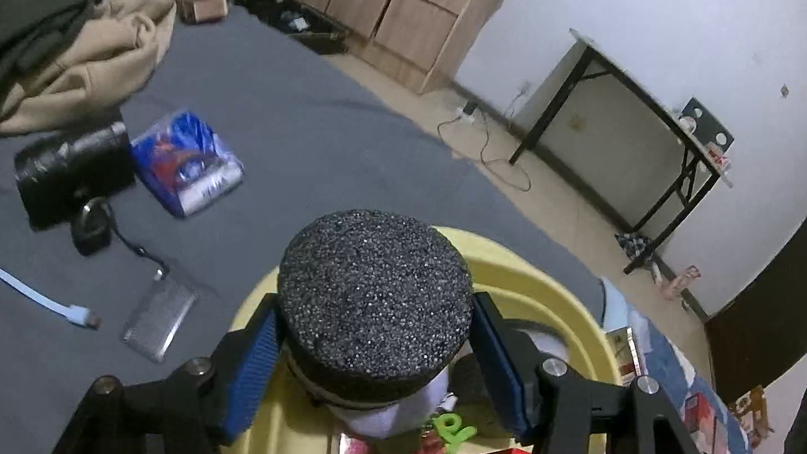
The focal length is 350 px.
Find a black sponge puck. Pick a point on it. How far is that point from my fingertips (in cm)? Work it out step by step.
Where the fingertips would meet: pixel (373, 305), depth ≈ 13.1 cm
Black sponge puck: pixel (375, 297), depth ≈ 10.0 cm
Forward = object depth − fingertip depth = 10.0 − 13.1 = -3.1 cm
Right of the fingertips ≈ 0.1 cm
Down from the fingertips ≈ -1.1 cm
Straight-line distance = √(forward² + right² + down²) = √((-3.1)² + 0.1² + (-1.1)²) = 3.3 cm
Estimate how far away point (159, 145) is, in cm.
20.3
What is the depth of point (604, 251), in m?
1.421
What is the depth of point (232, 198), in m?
0.216
